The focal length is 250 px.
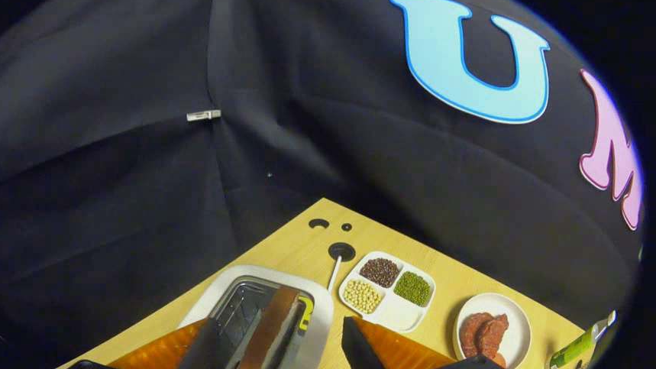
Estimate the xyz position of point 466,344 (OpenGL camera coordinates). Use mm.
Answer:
(243, -270, -275)

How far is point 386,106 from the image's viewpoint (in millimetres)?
495

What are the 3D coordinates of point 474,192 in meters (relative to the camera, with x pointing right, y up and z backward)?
(0.303, -0.005, -0.453)

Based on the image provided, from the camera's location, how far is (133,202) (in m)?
0.483

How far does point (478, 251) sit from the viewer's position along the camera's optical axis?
48.5 cm

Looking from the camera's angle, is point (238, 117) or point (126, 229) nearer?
point (126, 229)

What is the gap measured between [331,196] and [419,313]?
1.390ft

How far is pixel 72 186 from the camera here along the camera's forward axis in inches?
12.78

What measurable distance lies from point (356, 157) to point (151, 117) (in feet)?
1.673

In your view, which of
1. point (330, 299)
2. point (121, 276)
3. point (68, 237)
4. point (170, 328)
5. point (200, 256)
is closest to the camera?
point (330, 299)

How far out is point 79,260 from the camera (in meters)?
0.349

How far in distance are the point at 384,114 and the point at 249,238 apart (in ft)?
2.081

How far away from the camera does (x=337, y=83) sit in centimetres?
53.0

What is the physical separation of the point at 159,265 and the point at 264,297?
59.2cm

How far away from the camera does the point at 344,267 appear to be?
430mm

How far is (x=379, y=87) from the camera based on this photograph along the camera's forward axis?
1.580 feet

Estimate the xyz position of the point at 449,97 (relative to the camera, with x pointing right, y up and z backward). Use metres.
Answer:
(0.234, 0.196, -0.408)

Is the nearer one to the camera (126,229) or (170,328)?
(170,328)

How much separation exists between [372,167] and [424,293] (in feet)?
1.085

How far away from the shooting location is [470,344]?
10.71 inches

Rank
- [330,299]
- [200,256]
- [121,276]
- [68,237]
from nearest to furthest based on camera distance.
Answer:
[330,299], [68,237], [121,276], [200,256]

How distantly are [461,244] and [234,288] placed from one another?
50.7 cm

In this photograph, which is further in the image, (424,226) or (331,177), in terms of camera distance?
(331,177)
